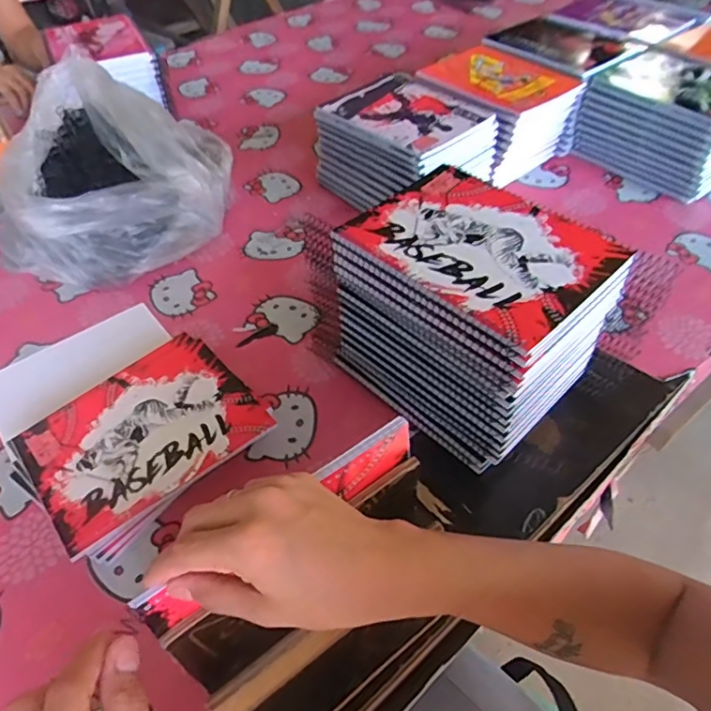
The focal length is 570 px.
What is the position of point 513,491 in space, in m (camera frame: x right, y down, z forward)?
(0.146, 0.126, 0.525)

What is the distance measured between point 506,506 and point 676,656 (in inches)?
6.98

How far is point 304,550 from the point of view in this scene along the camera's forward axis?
0.957 ft

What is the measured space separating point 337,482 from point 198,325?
373mm

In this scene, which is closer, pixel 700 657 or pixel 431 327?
pixel 700 657

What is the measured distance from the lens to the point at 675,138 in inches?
32.29

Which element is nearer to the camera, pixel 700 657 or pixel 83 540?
pixel 700 657

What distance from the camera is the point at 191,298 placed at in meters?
0.716

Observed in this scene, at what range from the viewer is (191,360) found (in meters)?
0.589

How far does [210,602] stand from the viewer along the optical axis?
311 mm

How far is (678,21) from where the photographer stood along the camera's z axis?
104.4 cm

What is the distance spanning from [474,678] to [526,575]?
0.314 meters

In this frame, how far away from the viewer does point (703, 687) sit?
34.2cm

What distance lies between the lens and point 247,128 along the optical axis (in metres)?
1.013

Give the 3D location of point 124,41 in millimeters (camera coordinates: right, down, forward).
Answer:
(-407, -553, 997)

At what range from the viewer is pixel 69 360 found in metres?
0.653

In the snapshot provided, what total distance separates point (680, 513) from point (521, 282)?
1.470 metres

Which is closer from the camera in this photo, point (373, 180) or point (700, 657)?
point (700, 657)

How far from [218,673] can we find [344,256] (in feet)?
1.125

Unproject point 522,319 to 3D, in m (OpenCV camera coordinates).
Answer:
(0.122, -0.026, 0.413)

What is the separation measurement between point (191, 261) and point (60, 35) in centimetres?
63.5

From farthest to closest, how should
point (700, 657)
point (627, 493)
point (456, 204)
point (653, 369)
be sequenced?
point (627, 493), point (653, 369), point (456, 204), point (700, 657)

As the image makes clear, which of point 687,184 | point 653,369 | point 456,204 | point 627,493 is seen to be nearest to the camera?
point 456,204
